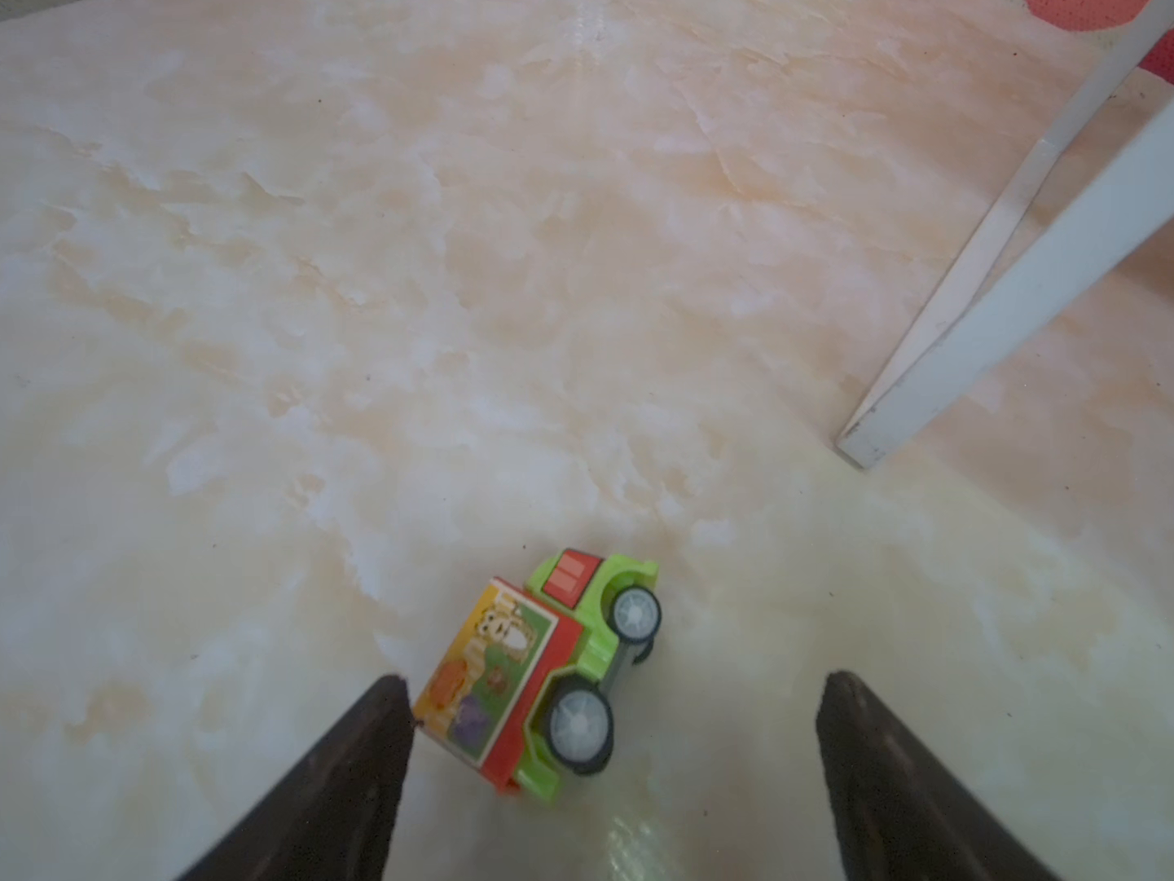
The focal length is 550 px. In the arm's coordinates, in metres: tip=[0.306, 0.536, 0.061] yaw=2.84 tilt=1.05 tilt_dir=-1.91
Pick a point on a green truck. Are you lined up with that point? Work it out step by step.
Green truck: at (543, 677)
Going straight down, the gripper lands at: (608, 714)
Gap right in the picture ≈ -0.013 m
Gap up in the picture ≈ 0.006 m
Picture right, in the arm's axes = (cos(yaw), sin(yaw)) = (cos(2.84), sin(2.84)) = (-0.955, 0.297)
Picture up, in the arm's axes = (-sin(yaw), cos(yaw)) = (-0.297, -0.955)
Move = gap right × picture right + gap up × picture up = -0.013 × (-0.955, 0.297) + 0.006 × (-0.297, -0.955) = (0.011, -0.010) m
Target = tip + move = (0.306, 0.536) + (0.011, -0.010) = (0.317, 0.526) m
Length of the move = √(0.011² + (-0.010)²) = 0.015 m
Lined up (within 0.02 m)? 0.015 < 0.02, so yes
